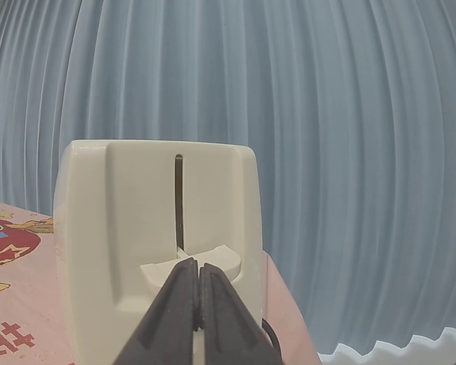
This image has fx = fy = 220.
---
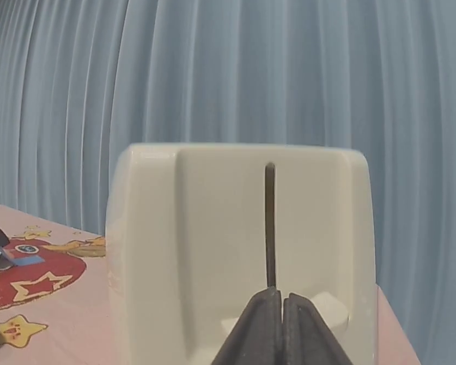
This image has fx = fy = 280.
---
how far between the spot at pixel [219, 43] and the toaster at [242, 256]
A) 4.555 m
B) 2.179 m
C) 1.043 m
C
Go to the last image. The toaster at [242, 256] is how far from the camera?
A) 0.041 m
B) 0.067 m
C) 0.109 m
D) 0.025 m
C
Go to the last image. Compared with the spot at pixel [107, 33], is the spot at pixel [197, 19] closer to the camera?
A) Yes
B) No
A
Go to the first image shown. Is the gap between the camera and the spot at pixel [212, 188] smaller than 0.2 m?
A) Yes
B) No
A
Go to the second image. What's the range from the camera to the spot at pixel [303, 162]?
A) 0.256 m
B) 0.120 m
B
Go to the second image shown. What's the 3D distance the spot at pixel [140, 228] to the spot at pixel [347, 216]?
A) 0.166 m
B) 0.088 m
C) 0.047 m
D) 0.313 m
B
